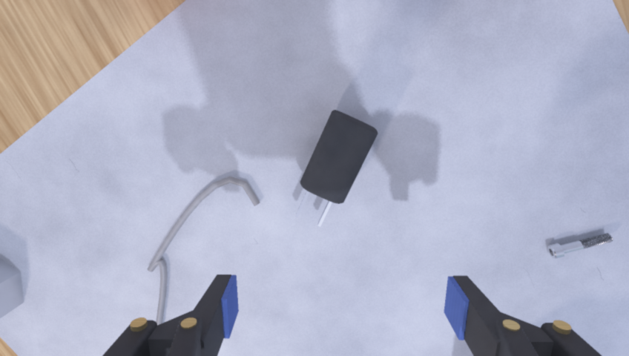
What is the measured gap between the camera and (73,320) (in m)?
0.233

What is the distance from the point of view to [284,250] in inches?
8.28

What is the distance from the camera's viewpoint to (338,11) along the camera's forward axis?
0.177m

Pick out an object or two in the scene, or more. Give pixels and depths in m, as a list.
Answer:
- plug (337, 159): 0.170 m
- bolt (578, 245): 0.191 m

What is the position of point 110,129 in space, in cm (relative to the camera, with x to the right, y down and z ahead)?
(-11.3, -2.7, 20.0)

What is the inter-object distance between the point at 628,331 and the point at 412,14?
21.5cm

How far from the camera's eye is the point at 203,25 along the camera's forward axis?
183 mm

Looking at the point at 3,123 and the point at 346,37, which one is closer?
the point at 346,37

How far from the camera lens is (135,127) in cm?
19.9

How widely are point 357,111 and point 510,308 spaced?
144mm

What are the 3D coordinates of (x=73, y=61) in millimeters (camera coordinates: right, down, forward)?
(-128, -62, 193)

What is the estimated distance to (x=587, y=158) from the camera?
185 mm

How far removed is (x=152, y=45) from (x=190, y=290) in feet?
0.465

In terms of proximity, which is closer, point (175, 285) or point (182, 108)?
point (182, 108)

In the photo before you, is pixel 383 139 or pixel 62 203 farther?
pixel 62 203

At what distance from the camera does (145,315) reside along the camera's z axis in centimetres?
22.8

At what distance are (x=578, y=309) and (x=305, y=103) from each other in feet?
0.634

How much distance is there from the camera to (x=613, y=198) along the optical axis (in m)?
0.189
